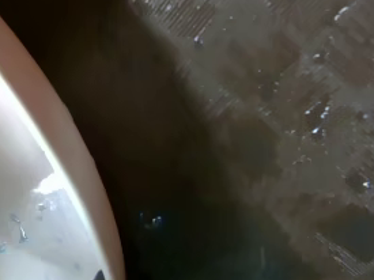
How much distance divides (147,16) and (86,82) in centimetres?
1.7

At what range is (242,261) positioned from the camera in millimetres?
90

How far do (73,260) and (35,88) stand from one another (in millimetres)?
40

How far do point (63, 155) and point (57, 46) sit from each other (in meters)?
0.02

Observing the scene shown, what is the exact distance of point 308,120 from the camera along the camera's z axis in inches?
2.87

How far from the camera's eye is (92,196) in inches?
3.28

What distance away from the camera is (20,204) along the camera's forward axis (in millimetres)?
89

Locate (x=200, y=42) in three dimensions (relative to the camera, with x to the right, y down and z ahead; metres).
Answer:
(0.002, -0.015, 0.070)

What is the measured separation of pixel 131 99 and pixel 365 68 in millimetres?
37

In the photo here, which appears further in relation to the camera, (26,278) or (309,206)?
(26,278)

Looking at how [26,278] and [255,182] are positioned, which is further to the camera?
[26,278]

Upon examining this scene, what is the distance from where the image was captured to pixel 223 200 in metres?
0.08

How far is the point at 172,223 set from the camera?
3.51 inches

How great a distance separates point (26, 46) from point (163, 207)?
4.0 centimetres

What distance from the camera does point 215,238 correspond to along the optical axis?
0.291ft

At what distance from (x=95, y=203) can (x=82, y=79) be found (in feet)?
0.08

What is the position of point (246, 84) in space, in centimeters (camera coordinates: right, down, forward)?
(0.9, -0.9, 7.2)

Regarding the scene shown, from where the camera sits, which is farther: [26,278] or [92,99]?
[26,278]

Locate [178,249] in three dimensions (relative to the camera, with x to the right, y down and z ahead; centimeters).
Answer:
(-0.2, 2.3, 9.2)

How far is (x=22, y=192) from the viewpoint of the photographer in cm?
8.8

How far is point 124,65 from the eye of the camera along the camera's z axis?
75mm
